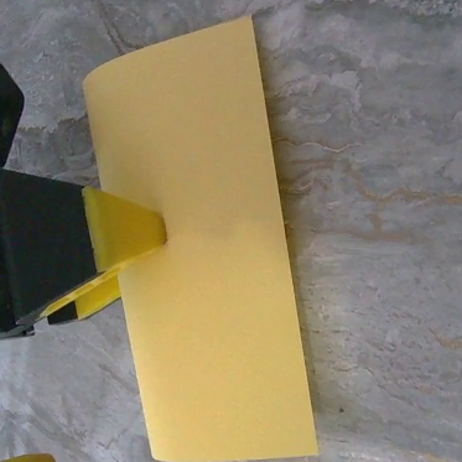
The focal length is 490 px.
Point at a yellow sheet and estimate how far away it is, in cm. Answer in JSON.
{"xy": [178, 118], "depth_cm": 23.5}
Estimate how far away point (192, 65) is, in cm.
23.1
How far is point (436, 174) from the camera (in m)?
0.173
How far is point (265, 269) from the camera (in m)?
0.221
